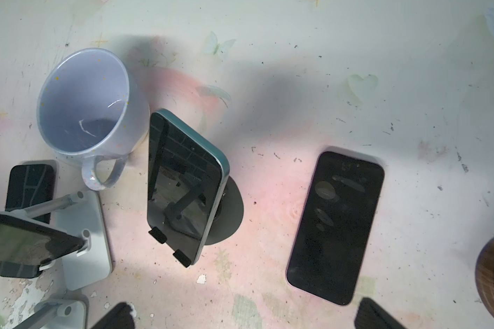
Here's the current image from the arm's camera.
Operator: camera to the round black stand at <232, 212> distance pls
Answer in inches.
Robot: 11 in.
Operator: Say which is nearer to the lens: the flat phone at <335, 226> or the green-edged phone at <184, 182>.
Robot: The green-edged phone.
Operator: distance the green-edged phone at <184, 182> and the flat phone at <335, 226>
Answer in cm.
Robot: 17 cm.
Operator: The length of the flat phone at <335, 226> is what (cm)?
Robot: 15 cm.
